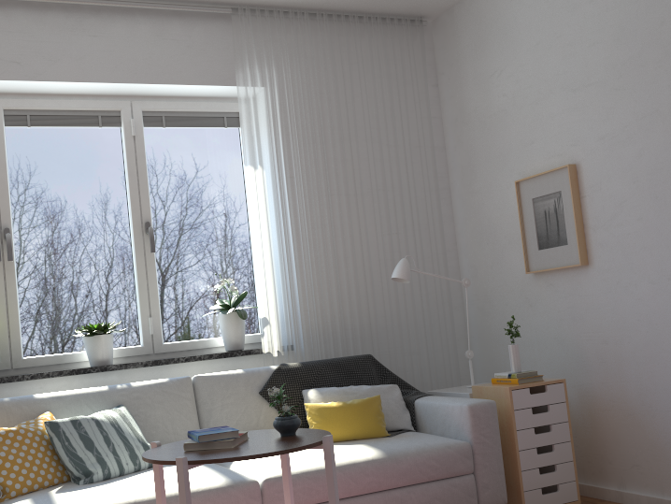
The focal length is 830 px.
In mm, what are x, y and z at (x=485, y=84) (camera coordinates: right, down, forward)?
(882, -987, 4983)

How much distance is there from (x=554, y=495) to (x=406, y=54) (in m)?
2.75

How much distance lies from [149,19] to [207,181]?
969 millimetres

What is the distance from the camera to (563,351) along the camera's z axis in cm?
451

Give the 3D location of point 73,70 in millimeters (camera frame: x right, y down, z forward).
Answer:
(-1395, -965, 4366)

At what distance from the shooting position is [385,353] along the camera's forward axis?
491 centimetres

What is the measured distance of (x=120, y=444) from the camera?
11.8 feet

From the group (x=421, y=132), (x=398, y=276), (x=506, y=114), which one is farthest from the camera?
(x=421, y=132)

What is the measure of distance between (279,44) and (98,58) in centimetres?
104

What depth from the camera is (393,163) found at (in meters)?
5.10

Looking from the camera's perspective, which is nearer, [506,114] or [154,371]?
[154,371]

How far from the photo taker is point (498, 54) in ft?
15.9

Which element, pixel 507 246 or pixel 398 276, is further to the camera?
pixel 507 246

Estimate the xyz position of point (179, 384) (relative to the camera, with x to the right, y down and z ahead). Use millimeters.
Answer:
(-775, 661, 4078)

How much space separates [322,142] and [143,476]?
2.26 m

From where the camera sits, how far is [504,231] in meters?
4.90

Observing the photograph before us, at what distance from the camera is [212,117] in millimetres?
4951

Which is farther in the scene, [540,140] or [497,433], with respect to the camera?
[540,140]

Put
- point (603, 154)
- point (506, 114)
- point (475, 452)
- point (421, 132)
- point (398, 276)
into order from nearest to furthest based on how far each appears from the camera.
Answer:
point (475, 452), point (603, 154), point (398, 276), point (506, 114), point (421, 132)

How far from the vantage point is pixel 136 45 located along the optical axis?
4542 millimetres

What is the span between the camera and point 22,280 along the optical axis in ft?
14.3

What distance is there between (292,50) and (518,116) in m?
1.35

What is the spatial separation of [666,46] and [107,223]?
2962mm
